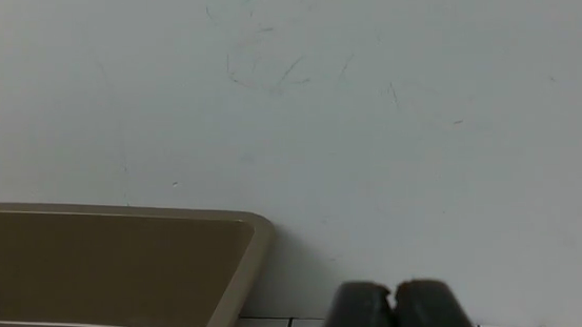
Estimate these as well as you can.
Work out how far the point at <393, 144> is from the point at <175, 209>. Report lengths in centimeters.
17.8 centimeters

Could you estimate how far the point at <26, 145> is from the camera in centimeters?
74.7 centimeters

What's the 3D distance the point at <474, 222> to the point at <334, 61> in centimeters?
15.6 centimeters

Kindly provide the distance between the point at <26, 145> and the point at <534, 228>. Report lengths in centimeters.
38.6 centimeters

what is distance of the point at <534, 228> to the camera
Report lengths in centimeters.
67.8 centimeters

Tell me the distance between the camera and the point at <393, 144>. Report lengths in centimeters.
67.7 centimeters

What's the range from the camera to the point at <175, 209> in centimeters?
73.7 centimeters

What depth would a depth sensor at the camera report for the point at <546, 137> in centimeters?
64.7 centimeters

